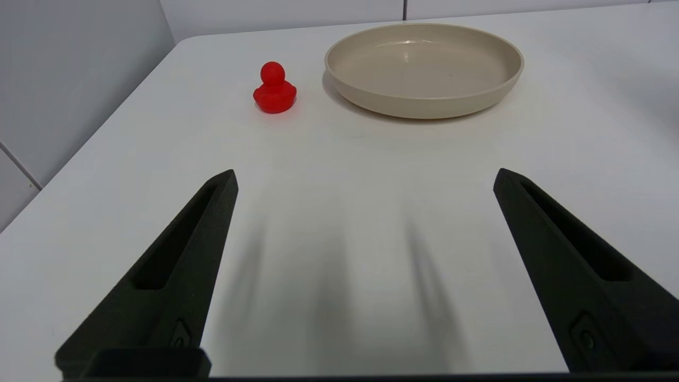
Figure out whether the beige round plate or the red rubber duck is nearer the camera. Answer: The red rubber duck, by the look of it.
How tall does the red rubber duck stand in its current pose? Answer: I'd say 41 mm.
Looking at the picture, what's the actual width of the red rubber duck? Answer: About 39 mm across.
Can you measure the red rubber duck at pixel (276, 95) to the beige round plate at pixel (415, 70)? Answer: 174 mm or so.
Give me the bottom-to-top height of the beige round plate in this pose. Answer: It's 29 mm tall.
